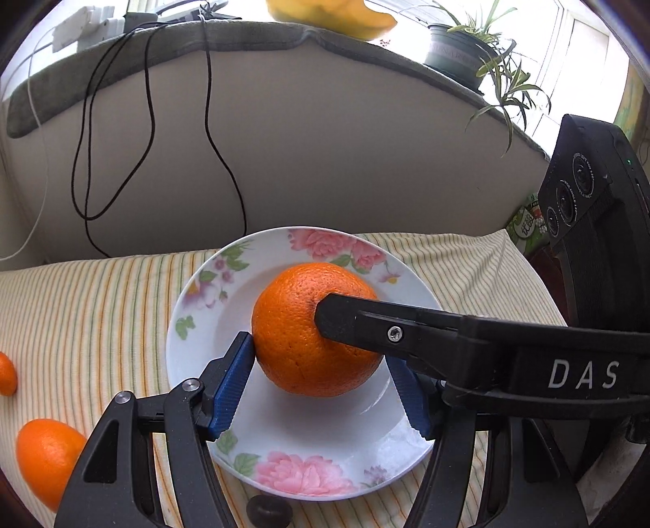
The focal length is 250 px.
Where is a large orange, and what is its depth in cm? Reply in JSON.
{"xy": [305, 364], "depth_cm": 10.1}
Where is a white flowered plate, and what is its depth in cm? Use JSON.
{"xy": [305, 448], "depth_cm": 10.8}
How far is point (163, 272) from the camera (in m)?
0.171
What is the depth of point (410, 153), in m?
0.353
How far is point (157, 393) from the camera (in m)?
0.116
